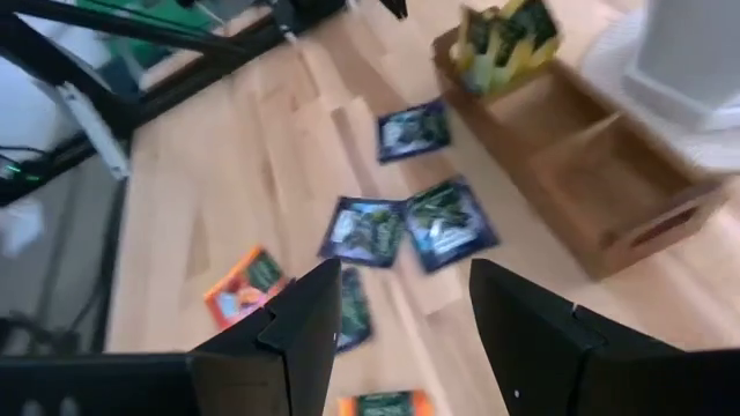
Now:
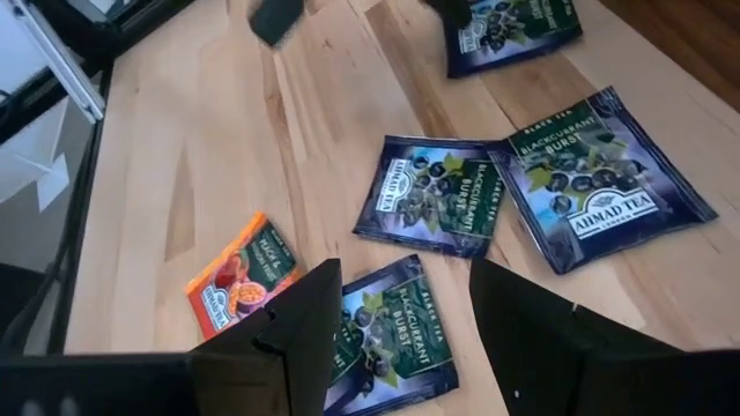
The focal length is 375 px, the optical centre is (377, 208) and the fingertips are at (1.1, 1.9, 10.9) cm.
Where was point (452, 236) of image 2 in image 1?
[374, 255]
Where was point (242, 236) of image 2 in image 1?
[245, 260]
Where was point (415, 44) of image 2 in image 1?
[361, 138]
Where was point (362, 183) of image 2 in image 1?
[323, 225]
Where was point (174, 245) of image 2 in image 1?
[193, 269]
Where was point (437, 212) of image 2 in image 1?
[367, 241]
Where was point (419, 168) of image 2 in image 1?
[357, 216]
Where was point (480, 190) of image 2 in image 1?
[391, 228]
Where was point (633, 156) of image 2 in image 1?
[466, 210]
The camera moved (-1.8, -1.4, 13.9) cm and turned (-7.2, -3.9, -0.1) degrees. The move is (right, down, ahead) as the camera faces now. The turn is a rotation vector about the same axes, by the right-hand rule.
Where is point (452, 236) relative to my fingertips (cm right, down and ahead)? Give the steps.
In image 1: (374, 255)
Lens distortion: small
Without the rotation = (374, 255) rotated by (7.2, 3.9, 0.1) degrees = (399, 208)
Disparity in x = 399 - 452 = -53 px
Pixels from centre = 399 - 377 = 22 px
Depth = (focal length · move right - pixels from centre · move ahead) / disparity = (375 · (-1.8) - 22 · 13.9) / (-53) = (-675 - 305.8) / (-53) = -980.8 / (-53) = 18.5 cm
Right of the camera = (x - centre x) · depth / focal length = (452 - 377) · 18.5 / 375 = 3.7 cm
Down from the camera = (y - centre y) · depth / focal length = (236 - 208) · 18.5 / 375 = 1.4 cm
From the fingertips = (right, down, depth) - fingertips = (3.7, 1.4, 18.5) - (1.1, 1.9, 10.9) = (2.6, -0.5, 7.6) cm
Between the fingers? no
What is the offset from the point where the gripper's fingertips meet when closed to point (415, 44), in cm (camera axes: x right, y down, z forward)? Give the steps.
In image 1: (361, 138)
Lens distortion: small
Without the rotation = (361, 138) rotated by (7.2, 3.9, 0.1) degrees = (387, 88)
Disparity in y = 88 - 44 = 44 px
Pixels from centre = 88 - 208 = -120 px
Depth = (focal length · move down - pixels from centre · move ahead) / disparity = (375 · (-1.4) - (-120) · 13.9) / 44 = (-525 - (-1668)) / 44 = 1143 / 44 = 26.0 cm
Right of the camera = (x - centre x) · depth / focal length = (415 - 377) · 26.0 / 375 = 2.6 cm
Down from the camera = (y - centre y) · depth / focal length = (44 - 208) · 26.0 / 375 = -11.4 cm
From the fingertips = (right, down, depth) - fingertips = (2.6, -11.4, 26.0) - (1.1, 1.9, 10.9) = (1.5, -13.3, 15.1) cm
Between the fingers? no
